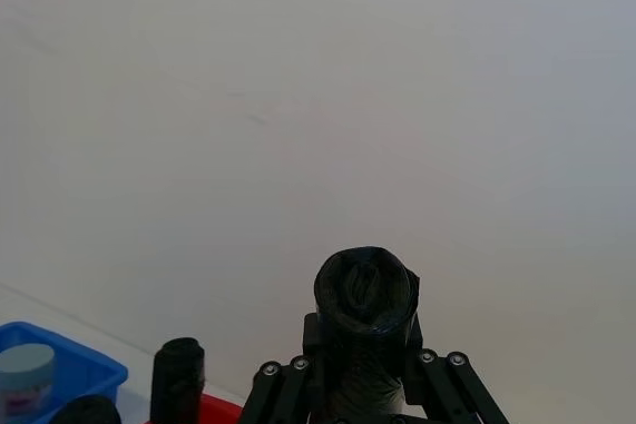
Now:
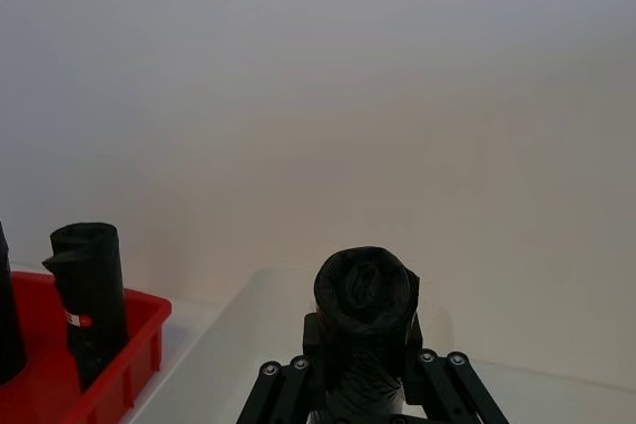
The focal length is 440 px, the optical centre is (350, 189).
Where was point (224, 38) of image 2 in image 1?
[427, 183]
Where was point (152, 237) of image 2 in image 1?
hidden
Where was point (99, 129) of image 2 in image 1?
[287, 256]
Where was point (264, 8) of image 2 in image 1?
[473, 158]
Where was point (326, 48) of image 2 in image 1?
[538, 202]
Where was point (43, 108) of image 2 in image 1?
[241, 230]
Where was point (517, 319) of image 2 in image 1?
out of view
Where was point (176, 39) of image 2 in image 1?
[378, 180]
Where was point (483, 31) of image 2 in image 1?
out of view
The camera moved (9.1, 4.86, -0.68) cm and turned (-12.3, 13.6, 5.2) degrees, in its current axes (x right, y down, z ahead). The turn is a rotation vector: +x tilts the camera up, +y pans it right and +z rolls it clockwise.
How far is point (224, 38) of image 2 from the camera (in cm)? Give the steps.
Same point in image 1: (427, 183)
Lens distortion: small
Without the rotation = (427, 183) rotated by (12.3, -13.6, -5.2) degrees = (317, 85)
Shift in x = 317 − 224 = 93 px
Pixels from centre = 317 − 350 = -33 px
Depth = (focal length × move right − pixels from centre × move ahead) / shift = (440 × 9.1 − (-33) × (-0.68)) / 93 = (4004 − 22.44) / 93 = 3981.56 / 93 = 42.8 cm
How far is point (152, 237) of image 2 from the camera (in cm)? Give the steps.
Same point in image 1: hidden, so can't triangulate
Estimated depth ≈ 52.3 cm
